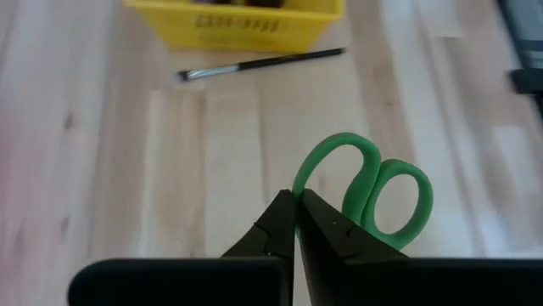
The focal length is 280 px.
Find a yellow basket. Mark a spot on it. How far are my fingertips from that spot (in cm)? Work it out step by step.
Where the fingertips would meet: pixel (298, 204), depth ≈ 11.0 cm
Yellow basket: pixel (193, 25), depth ≈ 20.5 cm
Forward = object depth - fingertip depth = 20.5 - 11.0 = 9.5 cm
Right of the fingertips ≈ -7.0 cm
Down from the fingertips ≈ -11.7 cm
Straight-line distance = √(forward² + right² + down²) = √(9.5² + (-7.0)² + (-11.7)²) = 16.6 cm
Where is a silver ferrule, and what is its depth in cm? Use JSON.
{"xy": [195, 75], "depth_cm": 23.4}
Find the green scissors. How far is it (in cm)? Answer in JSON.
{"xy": [377, 172], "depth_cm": 10.8}
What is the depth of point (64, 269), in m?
0.18
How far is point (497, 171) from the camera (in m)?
0.24
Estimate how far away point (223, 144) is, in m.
0.22
